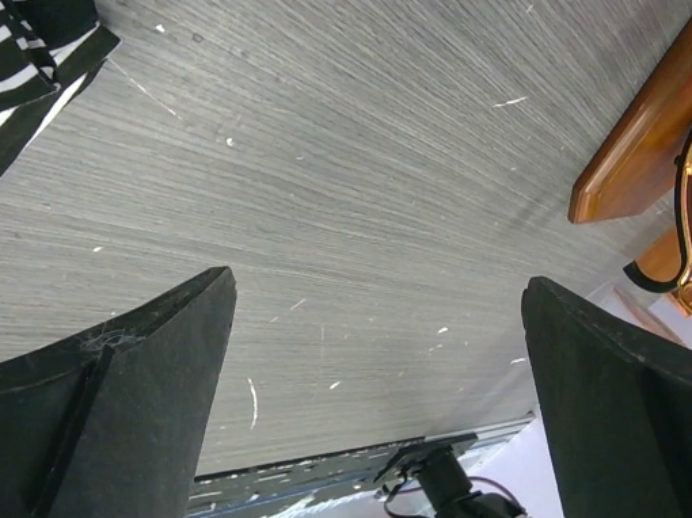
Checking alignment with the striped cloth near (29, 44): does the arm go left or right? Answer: Left
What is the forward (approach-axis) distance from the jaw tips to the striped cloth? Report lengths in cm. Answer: 3.7 centimetres
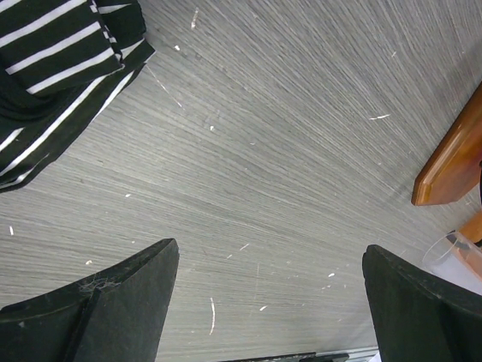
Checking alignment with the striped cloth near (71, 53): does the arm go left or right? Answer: Left
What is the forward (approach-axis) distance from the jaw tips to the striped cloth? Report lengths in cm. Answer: 5.1 centimetres
